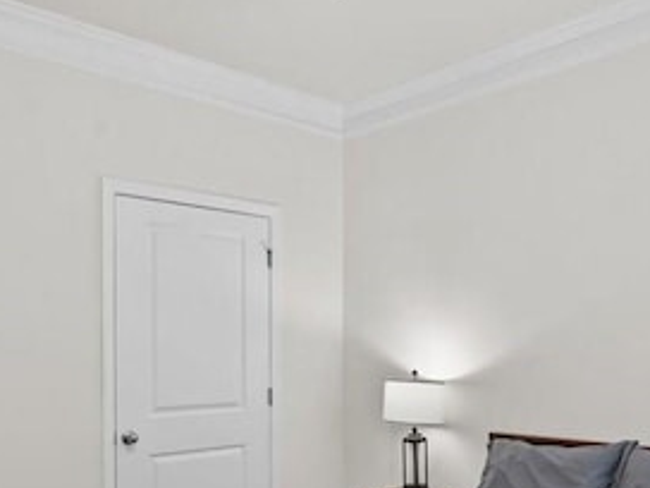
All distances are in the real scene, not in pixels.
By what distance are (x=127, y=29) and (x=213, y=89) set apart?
0.57m

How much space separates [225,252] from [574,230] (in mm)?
1738

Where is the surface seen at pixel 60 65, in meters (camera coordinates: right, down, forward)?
(-1.13, -0.75, 3.43)

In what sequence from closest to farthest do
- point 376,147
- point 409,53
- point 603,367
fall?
point 603,367
point 409,53
point 376,147

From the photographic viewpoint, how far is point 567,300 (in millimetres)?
3271

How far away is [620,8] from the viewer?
3.14 m

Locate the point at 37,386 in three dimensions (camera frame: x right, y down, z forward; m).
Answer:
(-1.22, 0.62, 3.19)

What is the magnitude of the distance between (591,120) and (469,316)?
42.4 inches

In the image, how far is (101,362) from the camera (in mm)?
3400

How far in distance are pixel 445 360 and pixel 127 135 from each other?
1.90 meters

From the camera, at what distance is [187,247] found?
3768 mm

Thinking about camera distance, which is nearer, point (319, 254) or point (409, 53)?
point (409, 53)

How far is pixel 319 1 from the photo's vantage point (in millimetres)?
3186

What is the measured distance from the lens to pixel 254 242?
4.04 meters

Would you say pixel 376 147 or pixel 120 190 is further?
pixel 376 147

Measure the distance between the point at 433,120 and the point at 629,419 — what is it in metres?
1.84

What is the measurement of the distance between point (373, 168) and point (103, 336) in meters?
1.80

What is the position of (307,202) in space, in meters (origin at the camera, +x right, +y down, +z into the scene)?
(-0.09, -0.22, 4.33)

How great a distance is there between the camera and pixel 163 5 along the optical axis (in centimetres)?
325

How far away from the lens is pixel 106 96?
3.57m

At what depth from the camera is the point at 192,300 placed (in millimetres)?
3751

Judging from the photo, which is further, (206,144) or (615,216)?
(206,144)

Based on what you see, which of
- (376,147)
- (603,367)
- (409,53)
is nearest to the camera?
(603,367)
